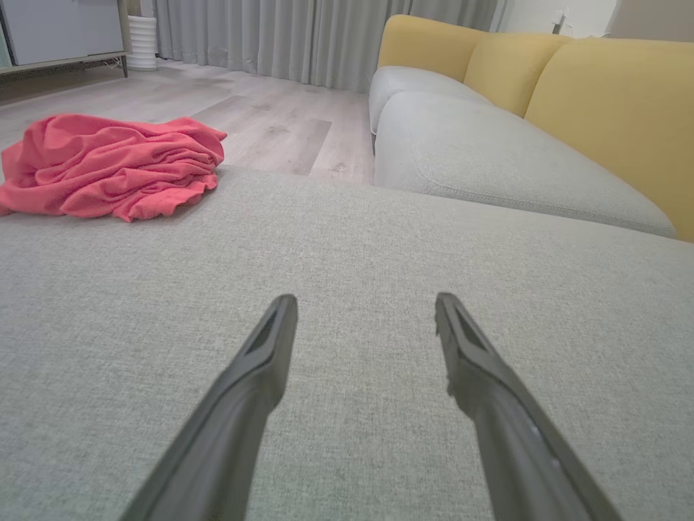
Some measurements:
Question: Should the camera pan left to bring the garment at <92, 167> to the centre of the shot?
Answer: yes

Question: Dragging the garment at <92, 167> to the left in the image: away from the centre or toward the centre?
Answer: away from the centre

